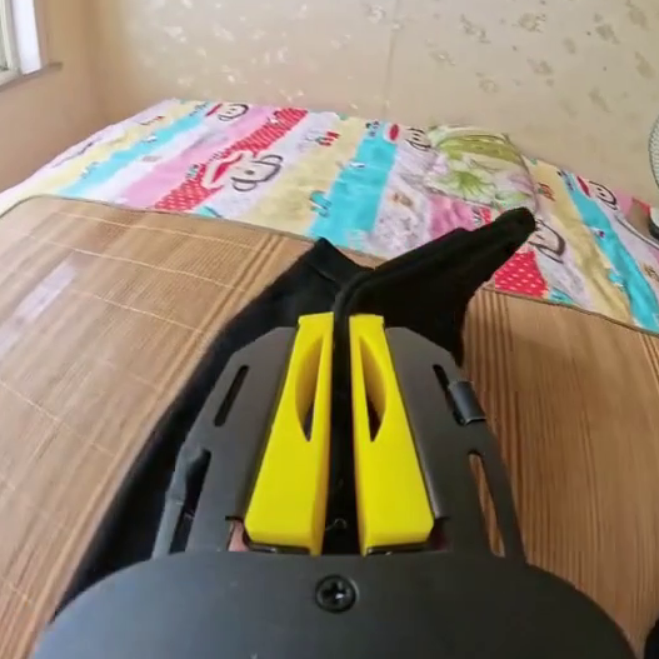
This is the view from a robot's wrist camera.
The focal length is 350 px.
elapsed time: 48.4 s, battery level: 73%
How far back from pixel 579,455 is pixel 560,249 along the optical axis?
276 millimetres.

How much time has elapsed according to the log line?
48.4 s

The bed at pixel 259,154 is how far from the camera?
785 millimetres.

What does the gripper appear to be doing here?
It seems to be picking up or folding a piece of dark cloth on a bed.

Could you estimate how much farther pixel 133,111 is from the camera than pixel 464,128?
295 millimetres.

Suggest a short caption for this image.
Gripper holding black fabric over a bed

Along the viewing direction, how far away is pixel 58,545?
243 millimetres.

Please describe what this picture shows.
A gripper with yellow fingers pinches a black cloth above a bed with a bamboo-style mat and a colorful cartoon-print cover, next to a patterned wall.

